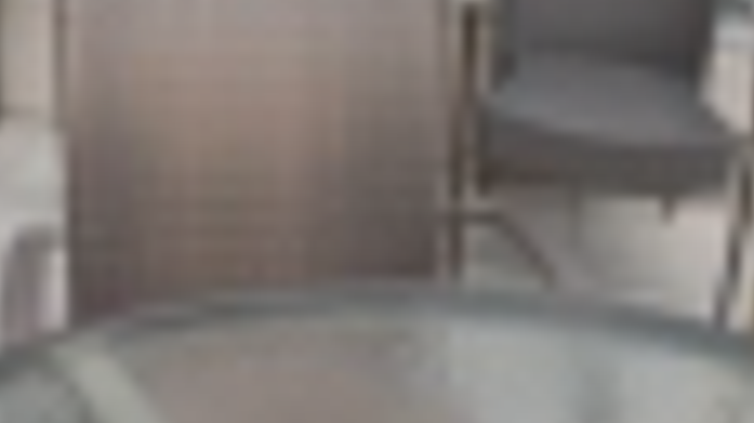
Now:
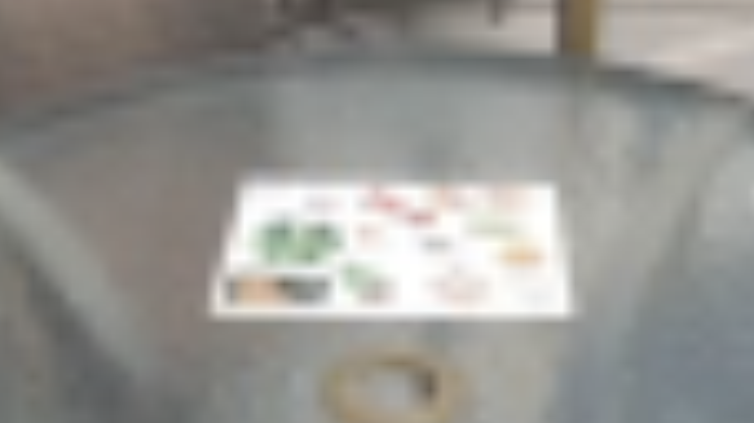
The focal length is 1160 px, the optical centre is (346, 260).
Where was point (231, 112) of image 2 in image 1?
[388, 342]
